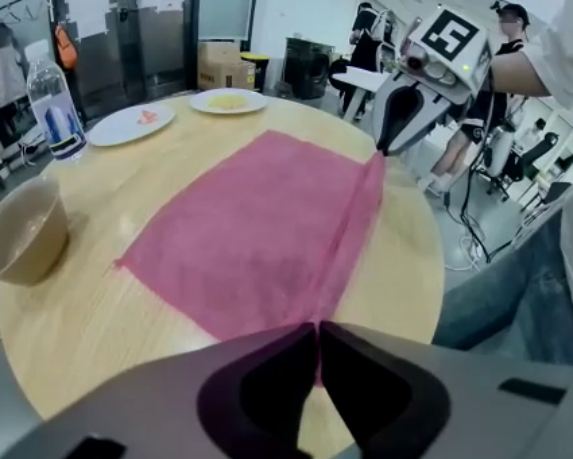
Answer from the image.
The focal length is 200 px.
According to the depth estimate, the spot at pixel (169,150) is 10.2in from the camera.
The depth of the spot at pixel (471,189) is 70.1in.
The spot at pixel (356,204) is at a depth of 9.0in.
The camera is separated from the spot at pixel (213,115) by 13.3in.
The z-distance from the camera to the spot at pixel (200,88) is 98.2in.
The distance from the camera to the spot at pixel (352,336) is 3.4in.
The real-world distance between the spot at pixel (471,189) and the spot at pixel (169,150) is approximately 110.3in.
